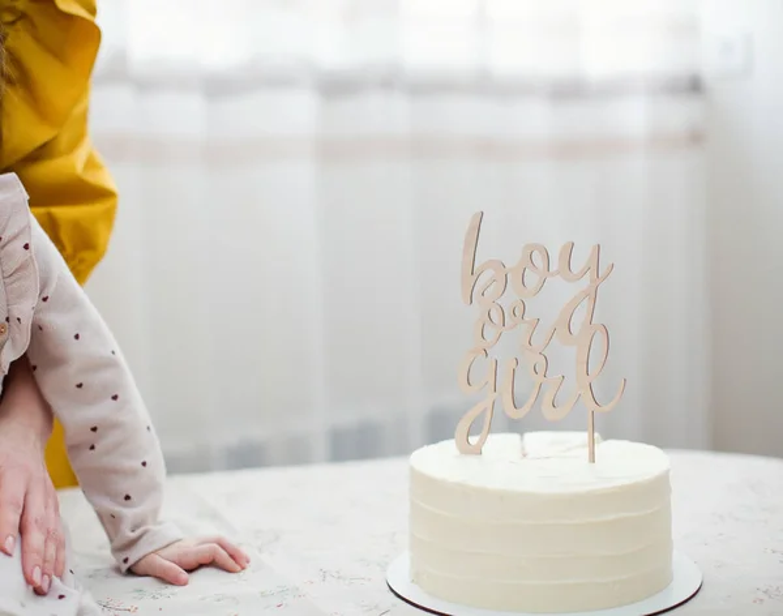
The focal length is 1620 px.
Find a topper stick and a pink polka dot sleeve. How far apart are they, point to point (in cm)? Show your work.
Topper stick: pixel (591, 436), depth ≈ 115.0 cm
Pink polka dot sleeve: pixel (98, 410), depth ≈ 117.6 cm
Offset in the image plane ≈ 35.5 cm
Depth offset = 117.6 - 115.0 = 2.6 cm
Distance = √(offset in the image plane² + depth offset²) = √(35.5² + 2.6²) = 35.6 cm
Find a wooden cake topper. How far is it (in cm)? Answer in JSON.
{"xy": [527, 326], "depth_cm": 116.8}
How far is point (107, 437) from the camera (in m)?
1.181
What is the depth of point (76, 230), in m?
1.415
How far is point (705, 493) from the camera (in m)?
1.354
